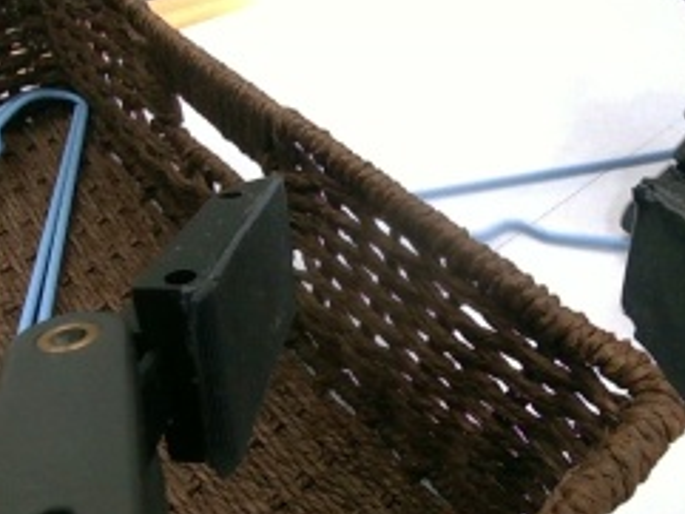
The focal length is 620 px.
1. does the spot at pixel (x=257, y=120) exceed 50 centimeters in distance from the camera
no
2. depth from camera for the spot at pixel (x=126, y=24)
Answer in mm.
approx. 268 millimeters
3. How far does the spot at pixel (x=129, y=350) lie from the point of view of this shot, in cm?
approx. 7.8 centimeters
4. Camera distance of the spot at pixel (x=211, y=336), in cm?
approx. 8.3 centimeters
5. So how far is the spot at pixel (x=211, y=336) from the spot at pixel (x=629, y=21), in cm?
approx. 52.7 centimeters
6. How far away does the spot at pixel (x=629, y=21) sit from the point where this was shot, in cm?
approx. 49.4 centimeters
